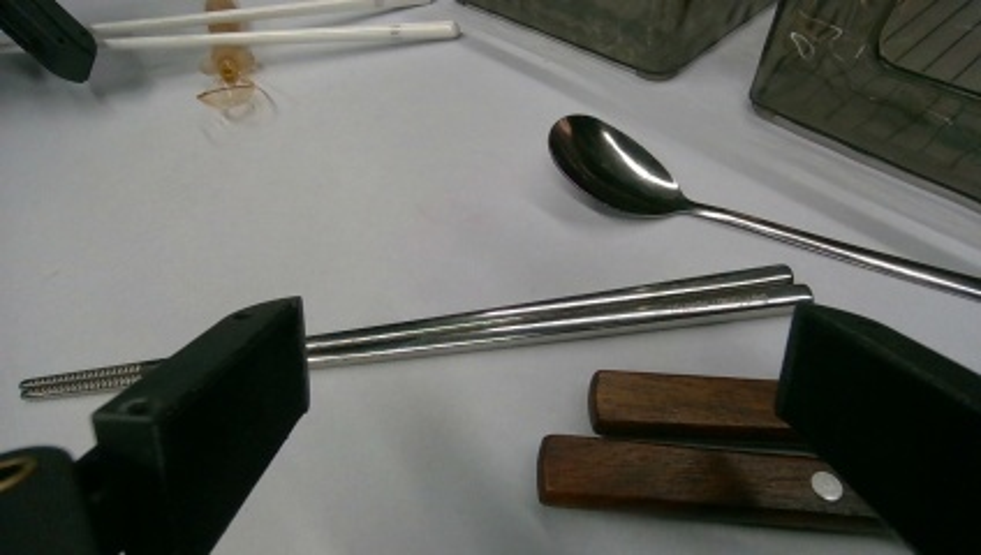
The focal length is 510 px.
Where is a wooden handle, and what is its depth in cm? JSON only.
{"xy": [716, 484], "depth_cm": 10.6}
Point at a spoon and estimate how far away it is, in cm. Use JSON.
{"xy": [607, 165], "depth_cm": 16.7}
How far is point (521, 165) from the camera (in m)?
0.193
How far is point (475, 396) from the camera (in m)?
0.137
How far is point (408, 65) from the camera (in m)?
0.252
